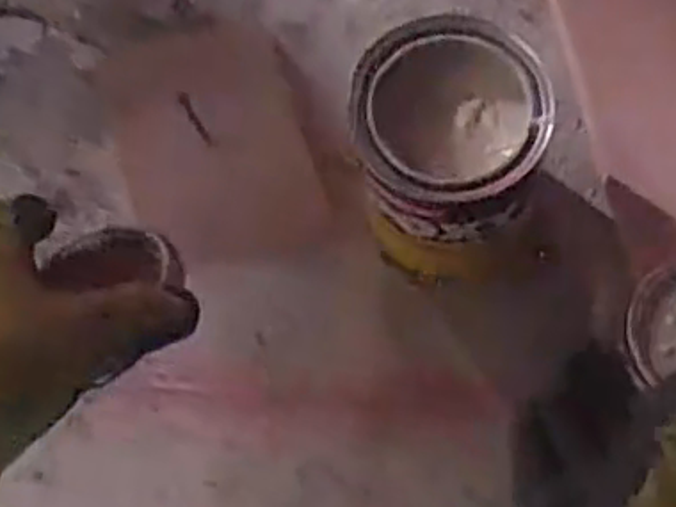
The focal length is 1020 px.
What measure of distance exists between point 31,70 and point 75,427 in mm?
235

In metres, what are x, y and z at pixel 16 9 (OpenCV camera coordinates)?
(-0.204, -0.157, 0.684)

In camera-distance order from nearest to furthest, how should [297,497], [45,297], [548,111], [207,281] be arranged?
[45,297]
[548,111]
[297,497]
[207,281]

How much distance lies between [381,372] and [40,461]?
0.196m

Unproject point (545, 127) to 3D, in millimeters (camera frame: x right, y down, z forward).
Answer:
(105, -64, 504)

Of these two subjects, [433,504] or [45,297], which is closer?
[45,297]

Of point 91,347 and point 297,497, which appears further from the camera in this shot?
point 297,497

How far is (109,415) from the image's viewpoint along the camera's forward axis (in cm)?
60.2

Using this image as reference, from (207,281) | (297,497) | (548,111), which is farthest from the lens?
(207,281)

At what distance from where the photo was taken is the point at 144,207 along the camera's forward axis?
2.119 feet

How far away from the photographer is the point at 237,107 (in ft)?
2.191

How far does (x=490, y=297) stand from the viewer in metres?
0.611

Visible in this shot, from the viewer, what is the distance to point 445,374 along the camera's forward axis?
612 millimetres

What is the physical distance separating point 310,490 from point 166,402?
0.329ft

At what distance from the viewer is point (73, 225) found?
2.101 ft

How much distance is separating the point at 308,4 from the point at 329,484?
0.314 m

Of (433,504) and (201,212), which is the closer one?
(433,504)

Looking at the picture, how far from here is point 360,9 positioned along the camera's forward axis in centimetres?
68.1

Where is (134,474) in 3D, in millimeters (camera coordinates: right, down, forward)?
(-113, 125, 599)

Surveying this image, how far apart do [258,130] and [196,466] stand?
0.696 feet

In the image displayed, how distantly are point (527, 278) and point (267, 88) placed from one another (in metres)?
0.210

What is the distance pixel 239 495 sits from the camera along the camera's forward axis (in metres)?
0.588

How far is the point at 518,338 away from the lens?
0.604 m
